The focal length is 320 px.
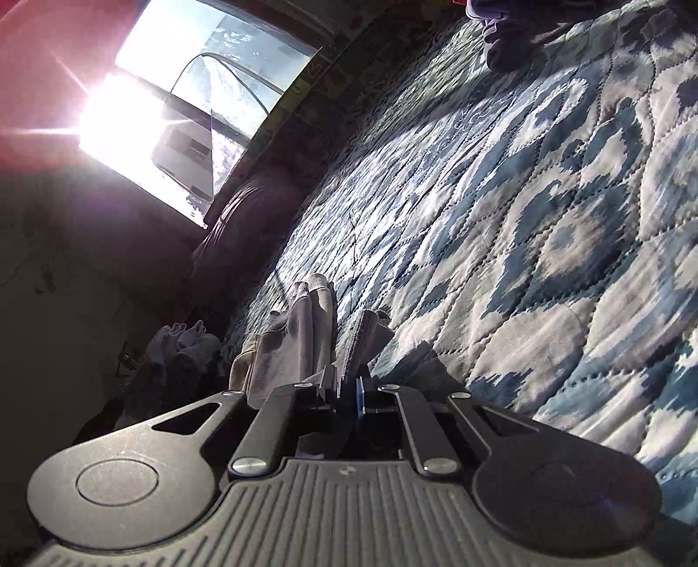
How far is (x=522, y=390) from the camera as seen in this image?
11.0 cm

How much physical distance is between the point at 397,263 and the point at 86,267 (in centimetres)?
267.5

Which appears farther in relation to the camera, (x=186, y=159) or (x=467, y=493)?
(x=186, y=159)

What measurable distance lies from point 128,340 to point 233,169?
132.0cm

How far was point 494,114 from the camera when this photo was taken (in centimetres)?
25.8

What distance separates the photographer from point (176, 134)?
160.5 centimetres

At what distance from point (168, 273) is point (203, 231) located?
1.523ft

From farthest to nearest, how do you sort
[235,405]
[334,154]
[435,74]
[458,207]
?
[334,154] → [435,74] → [458,207] → [235,405]

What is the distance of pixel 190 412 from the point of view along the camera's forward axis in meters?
0.075

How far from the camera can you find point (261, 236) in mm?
1312

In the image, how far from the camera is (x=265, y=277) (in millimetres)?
1040

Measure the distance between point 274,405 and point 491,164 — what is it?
226 mm

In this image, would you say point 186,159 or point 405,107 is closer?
point 405,107

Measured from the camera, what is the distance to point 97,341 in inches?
65.65

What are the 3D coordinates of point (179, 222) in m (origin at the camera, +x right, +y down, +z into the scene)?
(-1.062, -0.467, 1.867)

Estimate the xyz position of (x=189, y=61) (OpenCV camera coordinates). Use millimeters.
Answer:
(-880, -1327, 1339)

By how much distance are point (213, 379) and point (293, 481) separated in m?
0.657

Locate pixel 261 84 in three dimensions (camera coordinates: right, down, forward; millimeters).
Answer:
(-441, -1116, 1424)

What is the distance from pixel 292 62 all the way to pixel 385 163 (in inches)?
56.88

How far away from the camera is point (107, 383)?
154.3 centimetres

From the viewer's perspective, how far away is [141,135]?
1.601 m

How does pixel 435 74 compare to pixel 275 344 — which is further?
pixel 435 74

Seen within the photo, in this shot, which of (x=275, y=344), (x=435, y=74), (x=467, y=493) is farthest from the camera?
(x=435, y=74)
